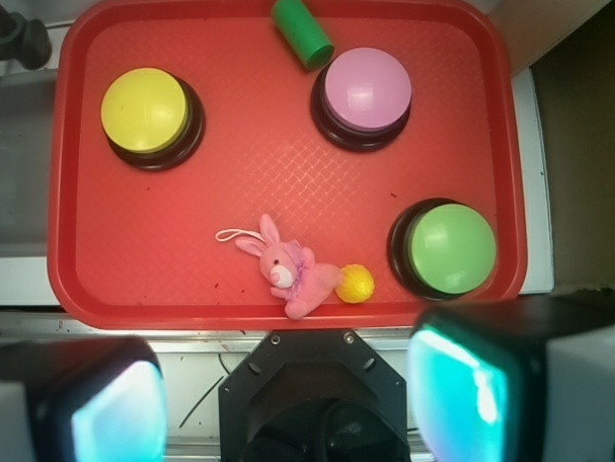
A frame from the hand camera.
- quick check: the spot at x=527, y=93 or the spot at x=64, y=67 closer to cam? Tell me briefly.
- The spot at x=64, y=67 is the nearer one.
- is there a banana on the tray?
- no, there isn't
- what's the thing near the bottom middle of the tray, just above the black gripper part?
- it's a small pink plush bunny with a white loop on it.
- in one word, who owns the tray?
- unknown
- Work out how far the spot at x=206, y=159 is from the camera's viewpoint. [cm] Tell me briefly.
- Looks like 29.2 centimetres.
